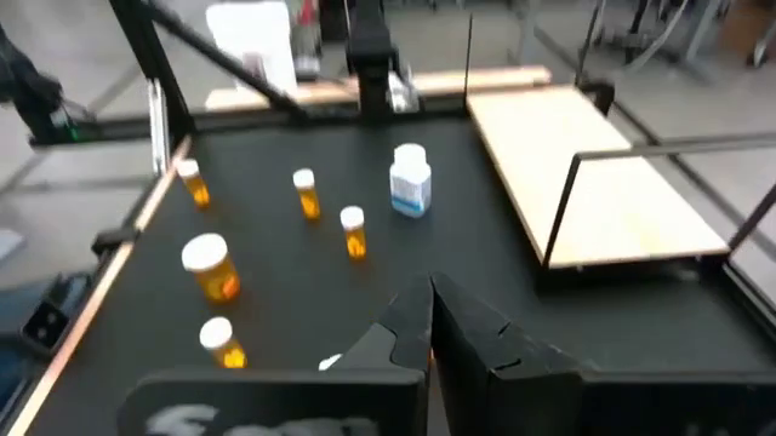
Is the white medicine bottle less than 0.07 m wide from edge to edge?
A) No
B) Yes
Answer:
B) Yes
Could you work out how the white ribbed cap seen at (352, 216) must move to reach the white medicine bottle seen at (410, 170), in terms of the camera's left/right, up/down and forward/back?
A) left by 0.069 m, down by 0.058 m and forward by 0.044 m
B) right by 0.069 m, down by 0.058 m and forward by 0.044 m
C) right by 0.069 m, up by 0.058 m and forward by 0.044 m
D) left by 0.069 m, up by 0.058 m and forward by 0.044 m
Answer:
C) right by 0.069 m, up by 0.058 m and forward by 0.044 m
